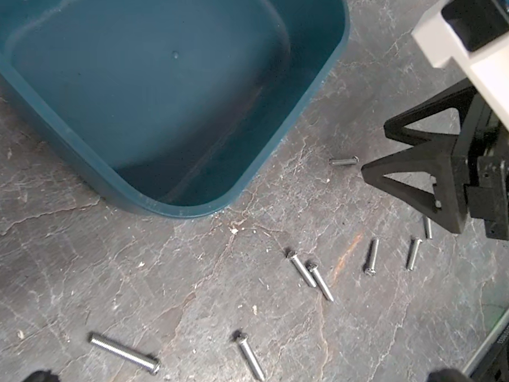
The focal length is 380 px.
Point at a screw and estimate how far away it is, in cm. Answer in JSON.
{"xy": [238, 335], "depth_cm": 25.5}
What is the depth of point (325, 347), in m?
0.293
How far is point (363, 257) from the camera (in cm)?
33.7
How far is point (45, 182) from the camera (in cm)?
21.4
